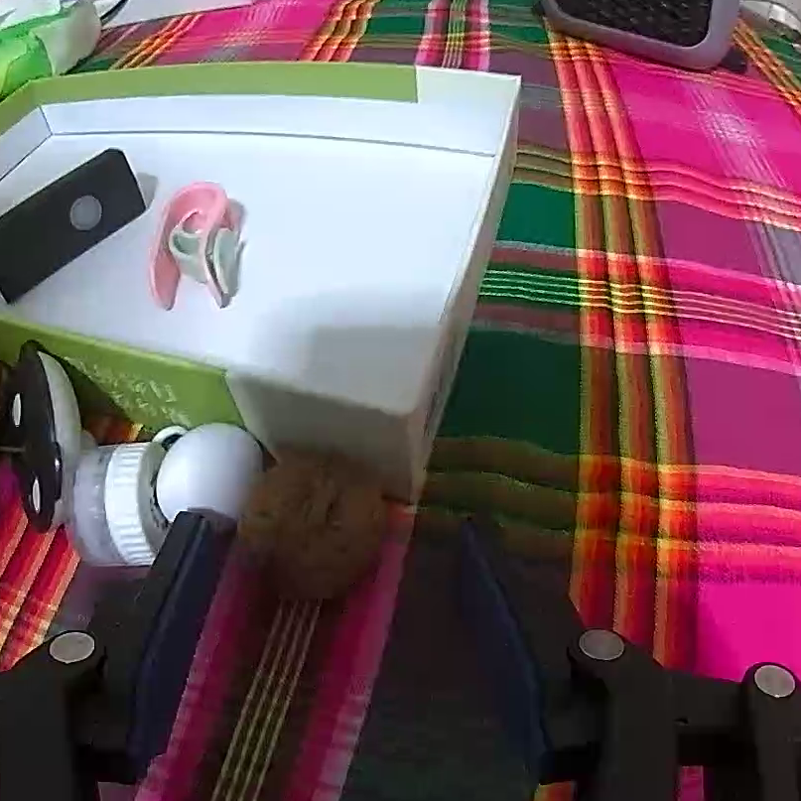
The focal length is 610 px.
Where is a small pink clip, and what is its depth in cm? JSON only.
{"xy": [200, 246], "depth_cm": 18.4}
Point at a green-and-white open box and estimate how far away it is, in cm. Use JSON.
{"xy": [383, 425], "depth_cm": 11.6}
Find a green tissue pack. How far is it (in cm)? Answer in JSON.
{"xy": [6, 58], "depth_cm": 33.4}
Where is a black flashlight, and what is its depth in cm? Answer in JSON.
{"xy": [61, 223], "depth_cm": 20.1}
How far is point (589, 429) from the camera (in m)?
0.14
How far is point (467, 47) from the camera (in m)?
0.30
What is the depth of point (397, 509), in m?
0.14
